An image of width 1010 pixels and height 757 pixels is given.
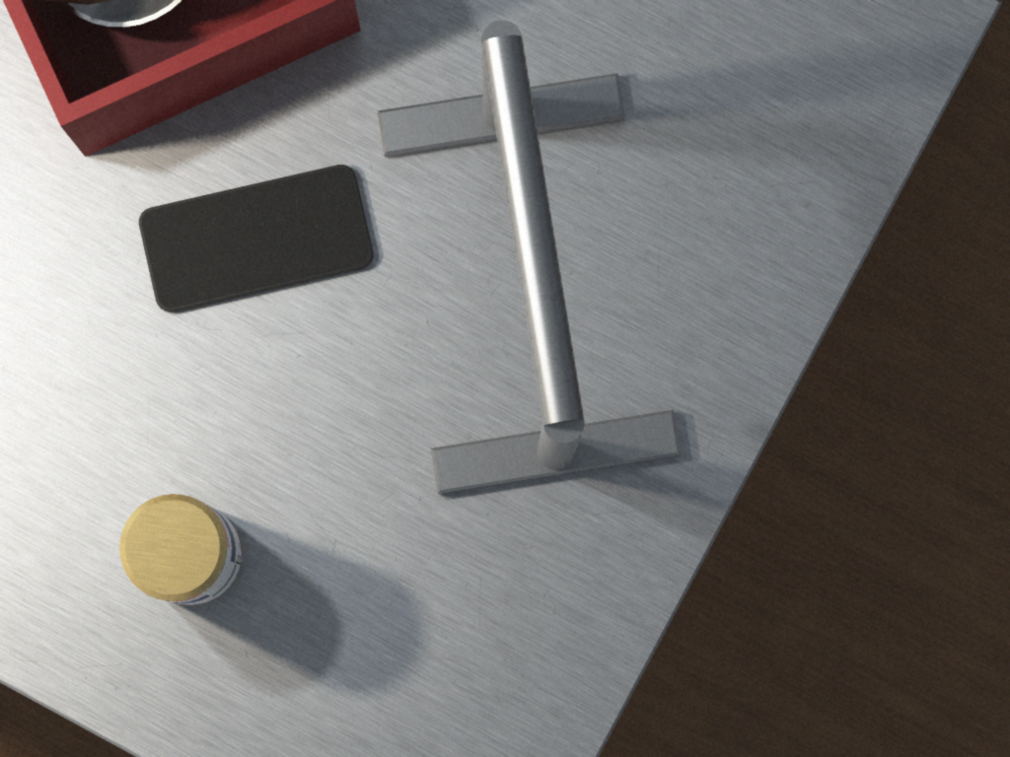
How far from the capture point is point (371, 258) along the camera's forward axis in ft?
6.881

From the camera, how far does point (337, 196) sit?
2.100 metres

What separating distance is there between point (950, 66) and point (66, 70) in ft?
1.913

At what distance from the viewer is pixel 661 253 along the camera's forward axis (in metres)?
2.105

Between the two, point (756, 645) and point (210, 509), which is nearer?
point (210, 509)

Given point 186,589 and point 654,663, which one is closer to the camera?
point 186,589

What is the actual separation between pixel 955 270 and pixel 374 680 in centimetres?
84.7

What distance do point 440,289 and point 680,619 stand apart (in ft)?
2.221

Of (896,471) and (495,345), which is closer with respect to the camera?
(495,345)

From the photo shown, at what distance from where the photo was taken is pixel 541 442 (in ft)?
6.347

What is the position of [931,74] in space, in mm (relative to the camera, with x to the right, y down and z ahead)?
(282, -201, 2117)

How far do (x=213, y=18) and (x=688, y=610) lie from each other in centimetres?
80.5

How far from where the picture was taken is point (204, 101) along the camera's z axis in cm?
211.0

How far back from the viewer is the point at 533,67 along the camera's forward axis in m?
2.116

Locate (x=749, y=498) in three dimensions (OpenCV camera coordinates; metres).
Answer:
(0.206, 0.101, 2.707)

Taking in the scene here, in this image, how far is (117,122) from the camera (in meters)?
2.055

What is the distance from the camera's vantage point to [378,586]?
2.085 meters
